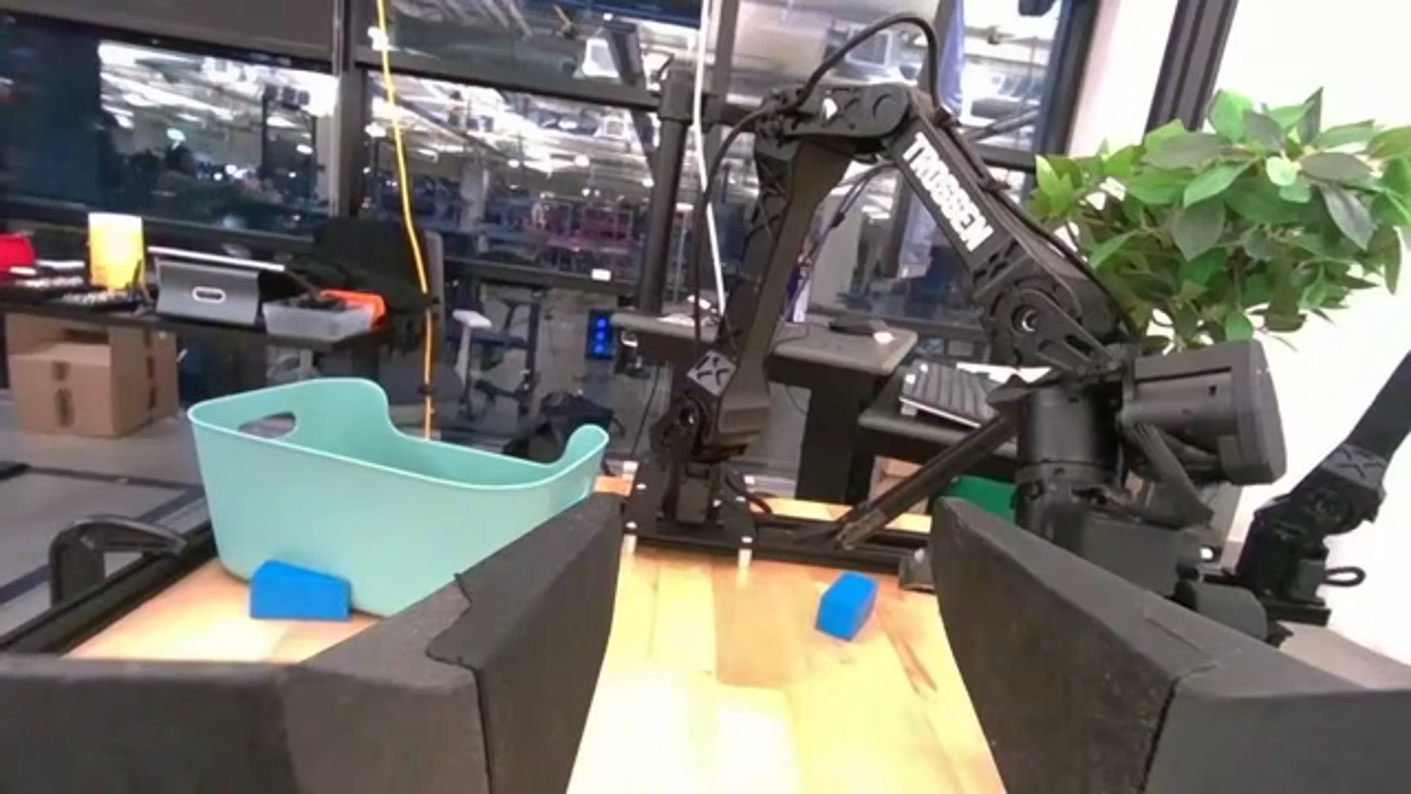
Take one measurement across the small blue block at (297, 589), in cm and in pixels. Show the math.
Actual span ≈ 6.3 cm
Edge pixels: (250, 589), (349, 589)
Span in the image = 349 − 250 = 99 px
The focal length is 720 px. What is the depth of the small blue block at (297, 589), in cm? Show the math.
Depth = focal length × actual span / span in the image = 720 × 6.3 / 99 = 45.8 cm
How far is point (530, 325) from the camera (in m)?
3.397
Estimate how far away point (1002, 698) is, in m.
0.083
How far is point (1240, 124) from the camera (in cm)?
43.0
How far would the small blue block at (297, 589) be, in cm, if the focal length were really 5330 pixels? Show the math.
Depth = focal length × actual span / span in the image = 5330 × 6.3 / 99 = 339.2 cm
